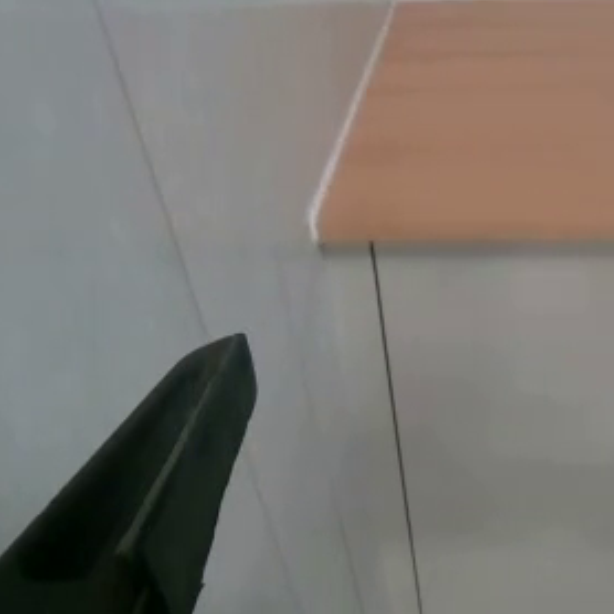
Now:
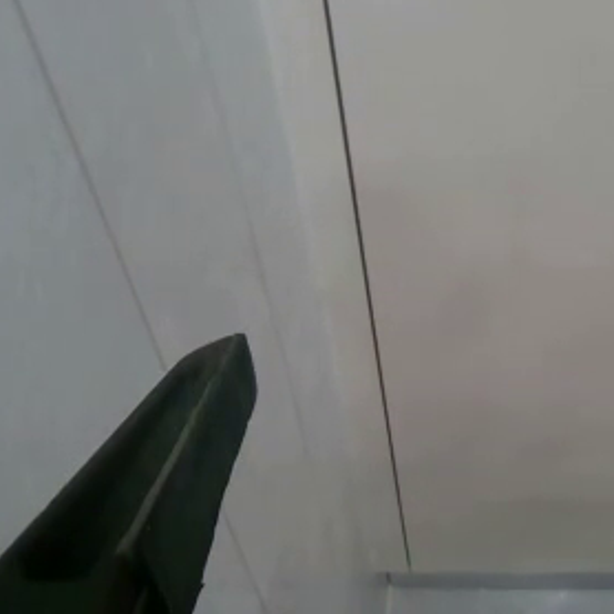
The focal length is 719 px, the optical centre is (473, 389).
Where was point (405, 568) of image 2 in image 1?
out of view
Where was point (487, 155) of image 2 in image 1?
[486, 447]
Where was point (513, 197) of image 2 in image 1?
[504, 467]
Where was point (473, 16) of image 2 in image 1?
[478, 385]
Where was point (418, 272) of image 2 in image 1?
[440, 503]
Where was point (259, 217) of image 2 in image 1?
[346, 517]
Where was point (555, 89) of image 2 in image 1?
[530, 417]
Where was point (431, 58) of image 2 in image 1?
[451, 403]
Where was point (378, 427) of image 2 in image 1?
[409, 584]
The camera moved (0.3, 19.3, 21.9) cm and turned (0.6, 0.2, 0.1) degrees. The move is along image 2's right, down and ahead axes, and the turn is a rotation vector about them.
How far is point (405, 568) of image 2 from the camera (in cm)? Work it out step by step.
Same point in image 1: out of view, so can't triangulate
Estimated depth: about 70.5 cm
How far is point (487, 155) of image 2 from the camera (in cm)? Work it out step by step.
Same point in image 1: (486, 447)
Lens distortion: small
Corrected for the turn = (486, 447) rotated by (-0.6, -0.2, -0.1) degrees = (484, 455)
Parallax in y = 455 - 155 = 300 px
Pixels from centre = 455 - 389 = 66 px
Depth = (focal length * move down - pixels from centre * move ahead) / parallax = (719 * 19.3 - 66 * 21.9) / 300 = (13876.7 - 1445.4) / 300 = 12431.3 / 300 = 41.4 cm
